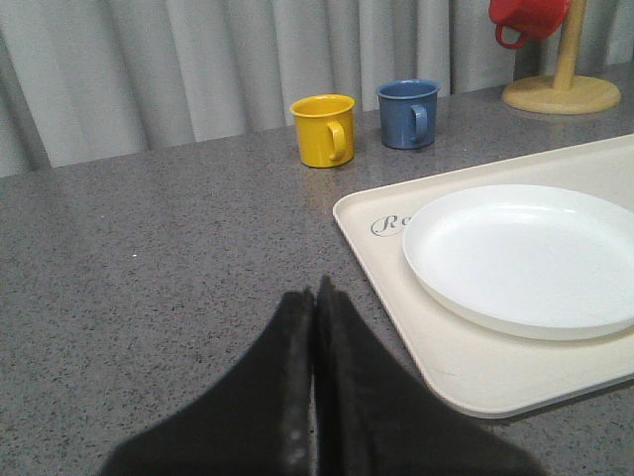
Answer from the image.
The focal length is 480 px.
Give your best guess for how wide the yellow mug is. Answer in millimetres. No need to be exact. Tell me briefly.
Answer:
roughly 68 mm
Between the white plate and the yellow mug, what's closest to the camera? Tell me briefly.
Answer:
Closer: the white plate
Work out how far the yellow mug at (324, 121) is from the white plate at (531, 262). Answer in millimetres. No need to be exact. Tell me briefly.
Answer:
277 mm
